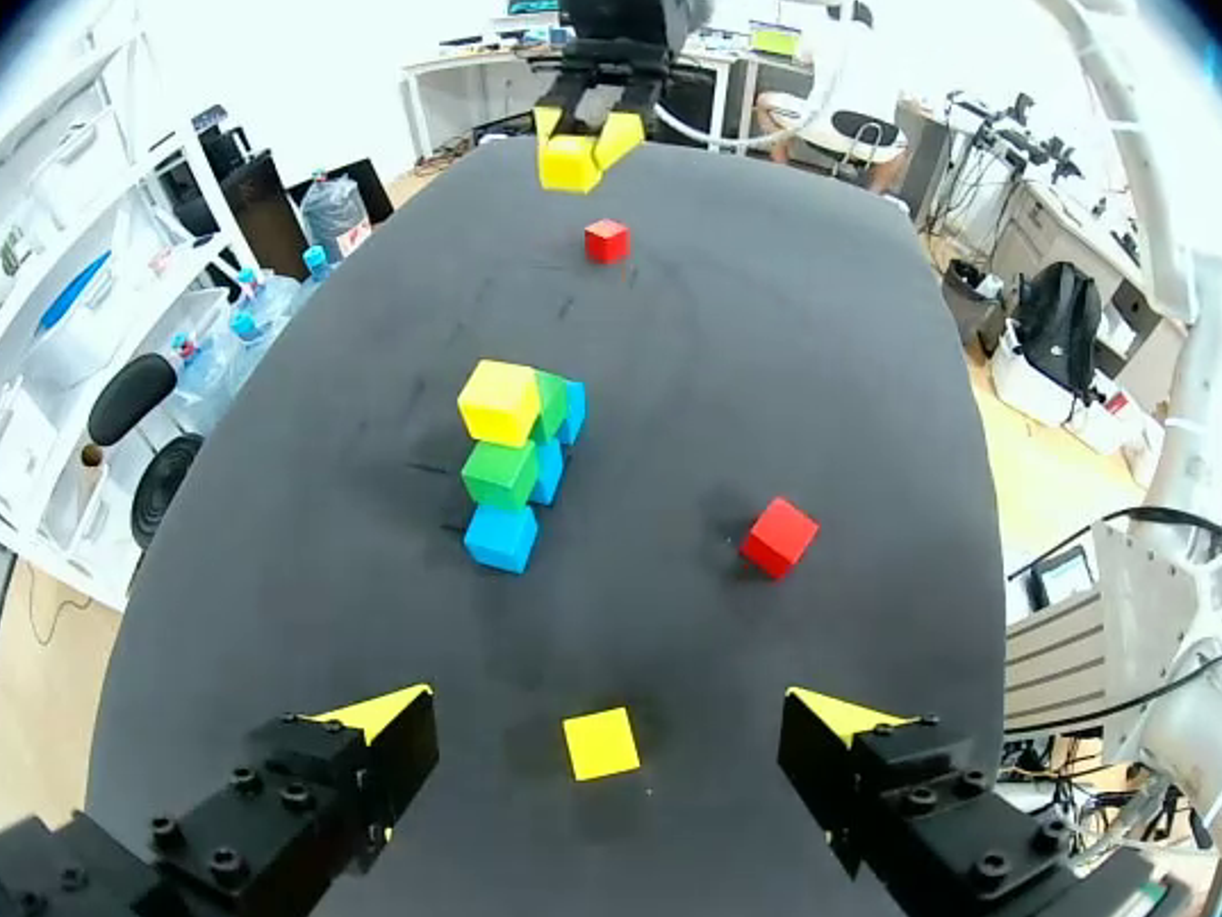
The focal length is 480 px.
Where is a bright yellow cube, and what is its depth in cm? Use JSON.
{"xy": [597, 738], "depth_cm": 20.9}
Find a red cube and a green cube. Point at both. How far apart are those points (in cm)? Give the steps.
Red cube: pixel (783, 531), depth ≈ 25.5 cm
Green cube: pixel (501, 474), depth ≈ 23.6 cm
Difference in the image plane ≈ 15.4 cm
Depth difference = 25.5 - 23.6 = 1.9 cm
Distance = sqrt(difference in the image plane^2 + depth difference^2) = sqrt(15.4^2 + 1.9^2) = 15.5 cm
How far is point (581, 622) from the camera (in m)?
0.264
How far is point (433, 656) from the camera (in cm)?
25.5
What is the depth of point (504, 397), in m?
0.222
